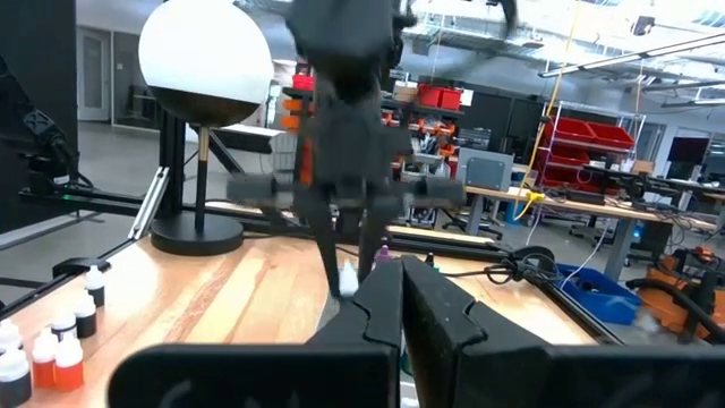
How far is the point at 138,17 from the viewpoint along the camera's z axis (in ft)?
15.39

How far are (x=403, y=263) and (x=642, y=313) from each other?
297.0 cm

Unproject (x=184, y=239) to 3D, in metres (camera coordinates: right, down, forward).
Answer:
(-0.291, 0.054, 0.591)

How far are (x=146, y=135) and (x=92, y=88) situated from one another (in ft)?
2.74

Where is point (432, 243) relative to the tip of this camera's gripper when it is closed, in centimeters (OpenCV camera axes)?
(13.8, 6.2, 69.5)

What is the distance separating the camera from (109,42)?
4.79 meters

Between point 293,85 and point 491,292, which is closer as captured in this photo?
point 491,292

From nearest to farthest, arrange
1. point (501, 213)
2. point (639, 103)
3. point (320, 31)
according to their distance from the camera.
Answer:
point (320, 31)
point (501, 213)
point (639, 103)

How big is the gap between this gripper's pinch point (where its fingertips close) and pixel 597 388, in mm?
74

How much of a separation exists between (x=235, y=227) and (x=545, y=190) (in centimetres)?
234.1

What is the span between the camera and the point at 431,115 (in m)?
2.20

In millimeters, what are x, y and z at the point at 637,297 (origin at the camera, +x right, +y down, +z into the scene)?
(1790, 598, 2385)

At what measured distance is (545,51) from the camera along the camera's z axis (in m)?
4.58

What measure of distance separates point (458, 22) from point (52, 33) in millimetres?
4058

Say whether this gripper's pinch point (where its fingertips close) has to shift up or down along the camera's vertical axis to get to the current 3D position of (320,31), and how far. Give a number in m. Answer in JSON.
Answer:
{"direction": "up", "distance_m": 0.119}

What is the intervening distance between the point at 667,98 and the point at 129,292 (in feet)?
19.89

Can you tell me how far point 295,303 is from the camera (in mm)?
498

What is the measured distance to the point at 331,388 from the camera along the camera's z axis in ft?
0.12

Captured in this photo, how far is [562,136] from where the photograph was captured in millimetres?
3522

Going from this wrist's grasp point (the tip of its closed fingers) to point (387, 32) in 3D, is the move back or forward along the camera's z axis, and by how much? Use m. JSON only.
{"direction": "forward", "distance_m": 0.103}

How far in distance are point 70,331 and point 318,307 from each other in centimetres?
26.6

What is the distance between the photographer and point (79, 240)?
2.55 m

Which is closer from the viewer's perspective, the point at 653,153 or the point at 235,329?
the point at 235,329

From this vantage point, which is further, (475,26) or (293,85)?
(475,26)

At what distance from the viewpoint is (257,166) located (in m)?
3.57

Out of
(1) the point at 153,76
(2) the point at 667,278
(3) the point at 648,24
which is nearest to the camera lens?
(1) the point at 153,76

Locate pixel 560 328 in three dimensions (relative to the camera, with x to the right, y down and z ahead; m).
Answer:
(0.291, 0.180, 0.540)
